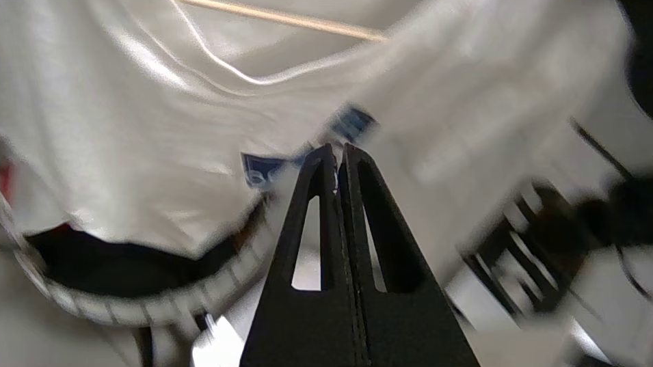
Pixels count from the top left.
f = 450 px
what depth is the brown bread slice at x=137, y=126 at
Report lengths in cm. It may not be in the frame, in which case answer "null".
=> null
the depth at the basket at x=132, y=308 in cm? It may not be in the frame, in which case answer "null".
=> 60.4 cm
